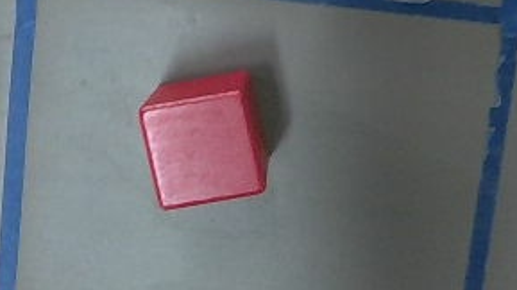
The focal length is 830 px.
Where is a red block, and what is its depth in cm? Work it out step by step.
Position in the image: (201, 126)
Edges: (146, 152), (260, 129)
Size in pixels = sqrt((260 - 146)^2 + (152 - 129)^2) = 116 px
Real size ≈ 5.1 cm
Distance from the camera = focal length * real size / size in pixels = 830 * 5.1 / 116 = 36.5 cm
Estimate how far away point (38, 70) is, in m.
0.415
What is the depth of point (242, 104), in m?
0.365
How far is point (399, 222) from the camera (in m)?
0.424
